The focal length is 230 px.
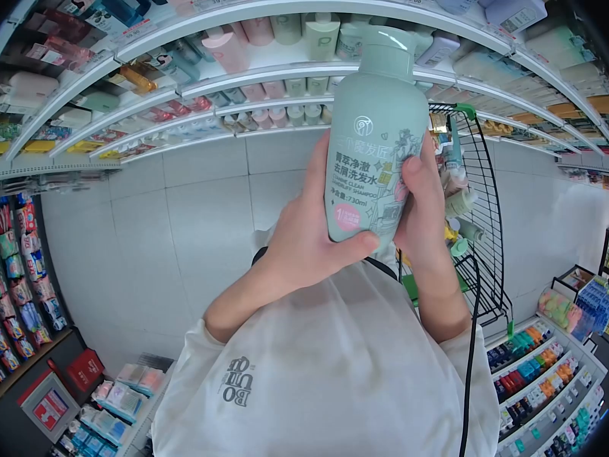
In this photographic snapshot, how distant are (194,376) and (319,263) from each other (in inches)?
8.26

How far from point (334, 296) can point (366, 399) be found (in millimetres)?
141

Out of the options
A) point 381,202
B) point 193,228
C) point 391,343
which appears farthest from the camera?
point 193,228

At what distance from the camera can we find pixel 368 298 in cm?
28.9

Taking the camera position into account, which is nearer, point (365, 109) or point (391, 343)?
point (365, 109)

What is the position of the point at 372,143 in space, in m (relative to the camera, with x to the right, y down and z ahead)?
(0.049, -0.061, 0.156)

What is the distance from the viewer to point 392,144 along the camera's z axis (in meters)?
0.15

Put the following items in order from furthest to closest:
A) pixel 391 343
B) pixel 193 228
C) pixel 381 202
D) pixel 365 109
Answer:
pixel 193 228 → pixel 391 343 → pixel 381 202 → pixel 365 109

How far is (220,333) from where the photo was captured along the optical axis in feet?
0.99

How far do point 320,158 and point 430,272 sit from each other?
170mm

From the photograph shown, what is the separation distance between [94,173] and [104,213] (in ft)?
1.73

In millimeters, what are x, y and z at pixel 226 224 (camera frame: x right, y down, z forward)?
(-499, -30, 1446)

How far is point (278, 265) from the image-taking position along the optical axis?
9.18 inches

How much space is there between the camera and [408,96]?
141 mm

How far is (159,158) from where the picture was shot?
4.484 ft

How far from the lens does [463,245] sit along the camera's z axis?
0.73 metres

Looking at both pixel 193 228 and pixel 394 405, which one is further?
pixel 193 228

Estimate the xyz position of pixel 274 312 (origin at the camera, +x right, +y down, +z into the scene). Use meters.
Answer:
(-0.035, 0.102, 0.268)

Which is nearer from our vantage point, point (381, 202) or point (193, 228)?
point (381, 202)

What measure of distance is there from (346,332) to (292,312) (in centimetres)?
6.8

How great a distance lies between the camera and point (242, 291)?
0.26 metres

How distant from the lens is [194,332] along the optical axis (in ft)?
0.97

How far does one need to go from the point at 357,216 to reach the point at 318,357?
0.467 ft
